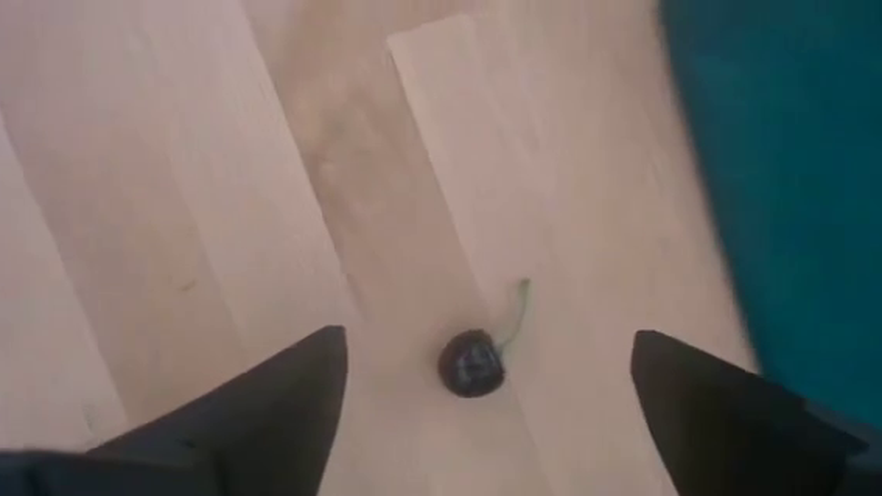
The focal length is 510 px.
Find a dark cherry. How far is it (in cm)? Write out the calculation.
Location: (472, 370)
Endpoints: (460, 335), (480, 395)
Apparent size = √((480 − 460)² + (395 − 335)²) = 63 px
Real size ≈ 2.4 cm
Depth = focal length × real size ÷ apparent size = 510 × 2.4 ÷ 63 = 19.4 cm
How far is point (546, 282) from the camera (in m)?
0.209
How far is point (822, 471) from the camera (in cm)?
6.1
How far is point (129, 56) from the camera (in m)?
0.185
